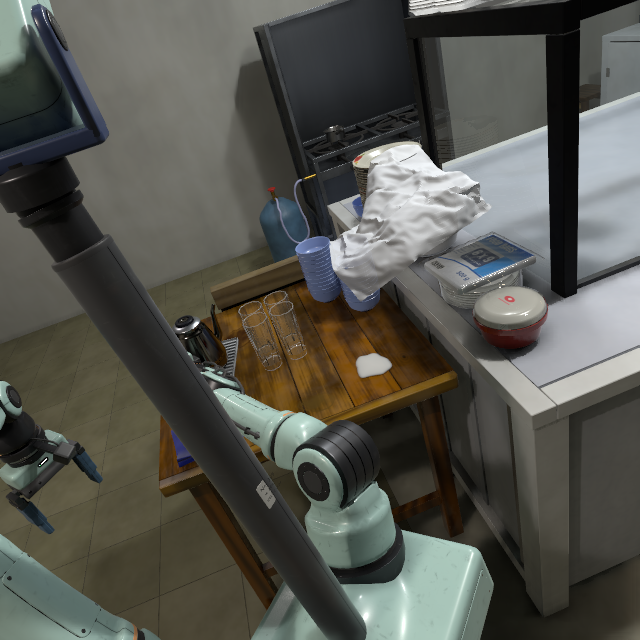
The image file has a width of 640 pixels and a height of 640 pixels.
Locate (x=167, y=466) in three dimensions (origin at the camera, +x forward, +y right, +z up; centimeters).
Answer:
(121.3, -37.3, -35.8)

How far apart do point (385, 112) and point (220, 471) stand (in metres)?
3.550

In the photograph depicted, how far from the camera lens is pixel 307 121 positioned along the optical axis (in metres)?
3.472

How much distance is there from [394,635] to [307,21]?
344.3cm

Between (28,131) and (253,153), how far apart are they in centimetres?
354.0

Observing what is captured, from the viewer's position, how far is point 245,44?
3.370m

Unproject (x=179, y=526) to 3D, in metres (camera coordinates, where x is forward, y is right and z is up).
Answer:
(1.962, -0.556, -0.817)

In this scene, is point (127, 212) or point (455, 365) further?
point (127, 212)

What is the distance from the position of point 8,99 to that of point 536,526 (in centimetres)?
125.5

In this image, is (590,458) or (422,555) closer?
(422,555)

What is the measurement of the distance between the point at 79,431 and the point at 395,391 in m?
2.114

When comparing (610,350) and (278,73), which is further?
(278,73)

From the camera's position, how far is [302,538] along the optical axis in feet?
1.847

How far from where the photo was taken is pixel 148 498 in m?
2.130

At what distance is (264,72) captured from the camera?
3.481m

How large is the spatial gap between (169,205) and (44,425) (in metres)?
1.787

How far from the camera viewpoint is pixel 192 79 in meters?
3.388

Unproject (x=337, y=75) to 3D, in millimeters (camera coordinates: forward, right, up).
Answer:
(3380, 119, 1667)

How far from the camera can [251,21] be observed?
3.316m

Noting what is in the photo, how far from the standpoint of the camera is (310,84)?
132.41 inches

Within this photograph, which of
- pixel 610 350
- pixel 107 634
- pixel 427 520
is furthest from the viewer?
pixel 427 520

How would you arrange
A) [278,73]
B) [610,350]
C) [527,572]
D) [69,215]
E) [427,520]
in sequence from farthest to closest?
[278,73], [427,520], [527,572], [610,350], [69,215]

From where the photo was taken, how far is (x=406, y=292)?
57.40 inches
